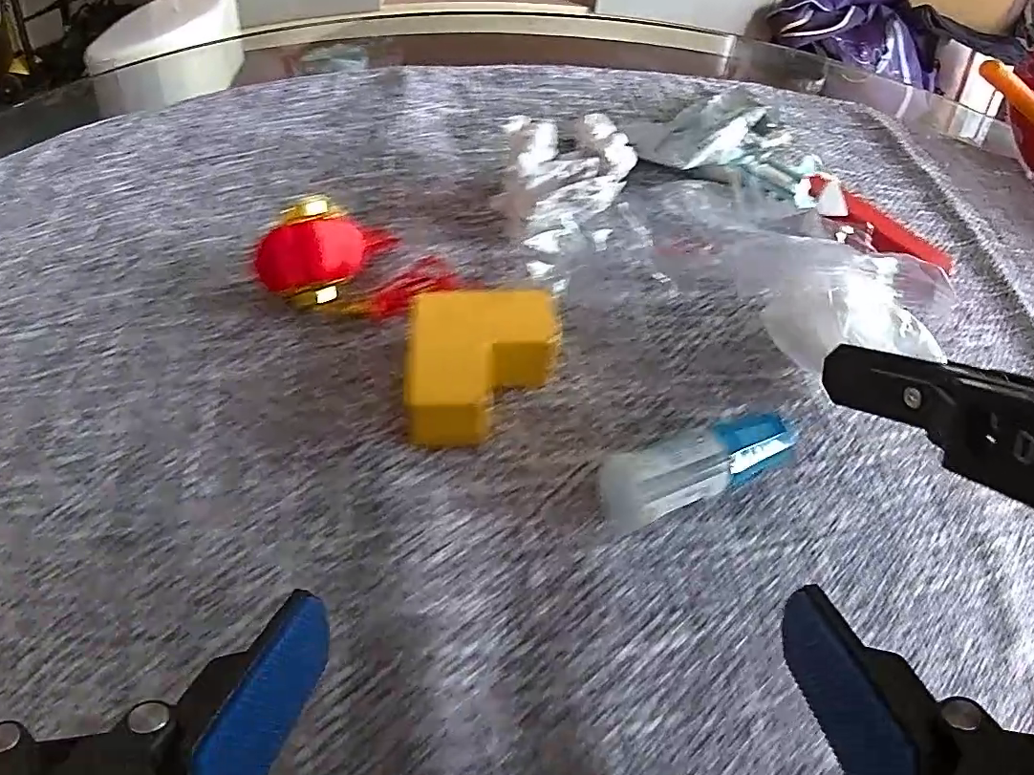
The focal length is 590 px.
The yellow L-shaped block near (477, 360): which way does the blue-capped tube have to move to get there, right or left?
left
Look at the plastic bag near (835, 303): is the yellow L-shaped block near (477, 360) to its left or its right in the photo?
left
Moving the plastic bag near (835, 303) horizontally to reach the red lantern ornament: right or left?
left
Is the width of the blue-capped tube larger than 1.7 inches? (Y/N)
N
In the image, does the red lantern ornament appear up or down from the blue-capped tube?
up
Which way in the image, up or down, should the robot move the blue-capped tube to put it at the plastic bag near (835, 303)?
up
